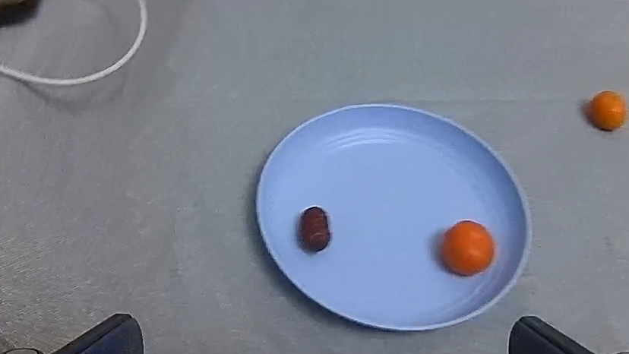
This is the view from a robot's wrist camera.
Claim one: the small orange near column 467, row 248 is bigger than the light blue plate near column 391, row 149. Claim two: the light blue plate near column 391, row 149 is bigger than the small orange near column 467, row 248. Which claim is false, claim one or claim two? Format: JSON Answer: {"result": "claim one"}
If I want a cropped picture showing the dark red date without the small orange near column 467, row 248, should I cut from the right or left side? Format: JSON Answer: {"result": "right"}
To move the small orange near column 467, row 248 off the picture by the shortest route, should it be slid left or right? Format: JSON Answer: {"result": "right"}
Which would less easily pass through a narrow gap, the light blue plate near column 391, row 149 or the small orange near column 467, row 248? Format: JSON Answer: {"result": "the light blue plate"}
